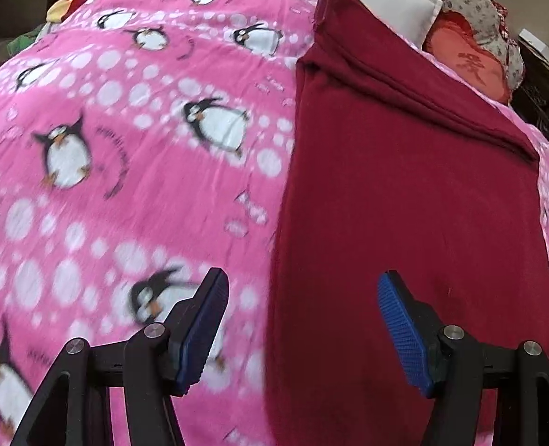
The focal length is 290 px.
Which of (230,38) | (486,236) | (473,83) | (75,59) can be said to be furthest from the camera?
(473,83)

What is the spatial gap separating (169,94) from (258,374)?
0.647 feet

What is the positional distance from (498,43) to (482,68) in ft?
0.90

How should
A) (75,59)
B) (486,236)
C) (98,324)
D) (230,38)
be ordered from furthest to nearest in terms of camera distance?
1. (230,38)
2. (486,236)
3. (75,59)
4. (98,324)

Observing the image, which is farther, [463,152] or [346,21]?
[463,152]

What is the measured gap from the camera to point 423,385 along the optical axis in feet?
0.20

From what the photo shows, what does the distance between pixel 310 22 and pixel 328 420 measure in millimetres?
361

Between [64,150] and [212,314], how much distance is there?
5.56 inches

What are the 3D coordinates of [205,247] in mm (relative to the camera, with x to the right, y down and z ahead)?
(-39, 14, 160)

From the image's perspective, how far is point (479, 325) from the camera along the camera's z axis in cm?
17.8

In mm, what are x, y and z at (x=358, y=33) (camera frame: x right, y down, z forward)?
(87, -206, 255)

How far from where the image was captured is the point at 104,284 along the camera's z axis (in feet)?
0.42

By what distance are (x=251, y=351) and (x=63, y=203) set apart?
0.13m

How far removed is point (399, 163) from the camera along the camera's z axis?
0.24 m

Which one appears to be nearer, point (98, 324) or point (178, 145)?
point (98, 324)

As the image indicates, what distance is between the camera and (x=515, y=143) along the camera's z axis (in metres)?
0.28

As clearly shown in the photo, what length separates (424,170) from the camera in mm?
249

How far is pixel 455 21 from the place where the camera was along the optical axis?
2.245 ft

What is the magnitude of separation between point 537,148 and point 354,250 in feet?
2.12

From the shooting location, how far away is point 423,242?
7.97 inches

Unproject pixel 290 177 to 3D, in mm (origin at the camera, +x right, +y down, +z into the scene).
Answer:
(11, -31, 196)

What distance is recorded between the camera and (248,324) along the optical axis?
14.8 centimetres

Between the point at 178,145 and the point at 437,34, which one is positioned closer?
the point at 178,145
